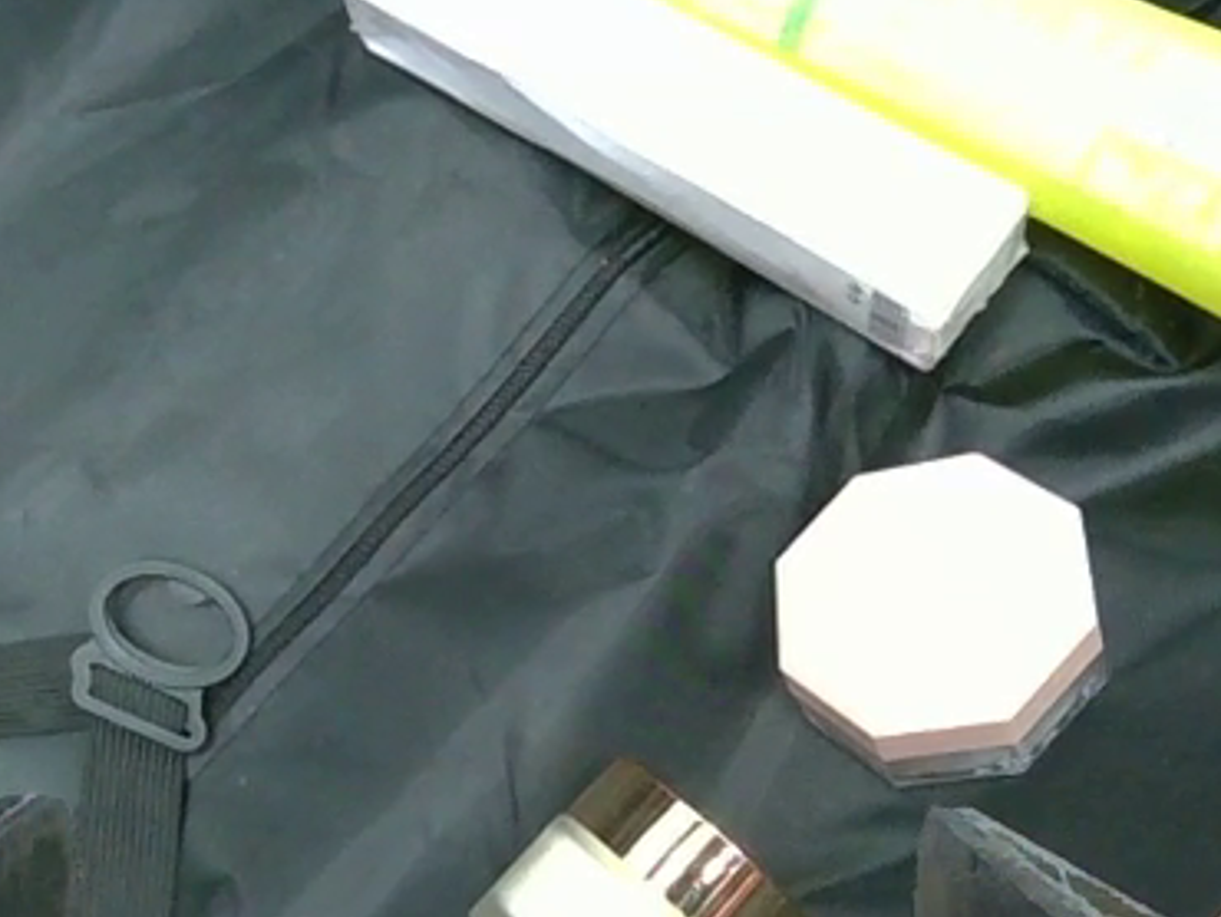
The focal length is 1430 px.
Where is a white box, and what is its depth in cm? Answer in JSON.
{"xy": [796, 176], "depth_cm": 30.1}
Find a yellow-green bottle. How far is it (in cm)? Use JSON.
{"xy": [1202, 156], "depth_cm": 27.1}
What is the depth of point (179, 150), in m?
0.370
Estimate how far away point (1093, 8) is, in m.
0.282
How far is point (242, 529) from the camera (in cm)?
34.9
